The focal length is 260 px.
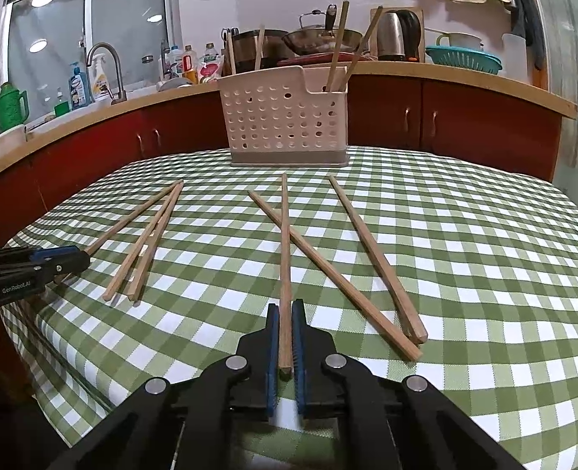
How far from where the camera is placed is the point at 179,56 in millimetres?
1058

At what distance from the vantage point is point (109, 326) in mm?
131

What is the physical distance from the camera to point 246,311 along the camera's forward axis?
14.2 centimetres

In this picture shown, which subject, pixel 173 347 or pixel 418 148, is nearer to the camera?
pixel 173 347

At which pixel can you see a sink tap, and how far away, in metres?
(119, 79), 0.860 metres

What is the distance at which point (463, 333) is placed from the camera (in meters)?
0.108

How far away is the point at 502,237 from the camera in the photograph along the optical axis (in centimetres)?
17.5

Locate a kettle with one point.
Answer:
[398,35]

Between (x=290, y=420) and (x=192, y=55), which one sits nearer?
(x=290, y=420)

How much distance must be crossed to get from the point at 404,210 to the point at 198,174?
0.307m

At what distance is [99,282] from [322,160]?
0.304 meters

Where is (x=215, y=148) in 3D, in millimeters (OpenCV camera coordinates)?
(-278, -334, 938)

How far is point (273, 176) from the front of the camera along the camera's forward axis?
33.3 centimetres

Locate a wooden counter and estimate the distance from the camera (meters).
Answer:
[452, 84], 0.438 meters

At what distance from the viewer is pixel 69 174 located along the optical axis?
541 millimetres

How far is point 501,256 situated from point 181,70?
1.444 m

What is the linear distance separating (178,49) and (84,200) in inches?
50.47

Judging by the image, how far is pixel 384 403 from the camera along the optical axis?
5.9cm

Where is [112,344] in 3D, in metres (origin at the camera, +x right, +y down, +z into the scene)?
(-0.104, 0.064, 0.118)
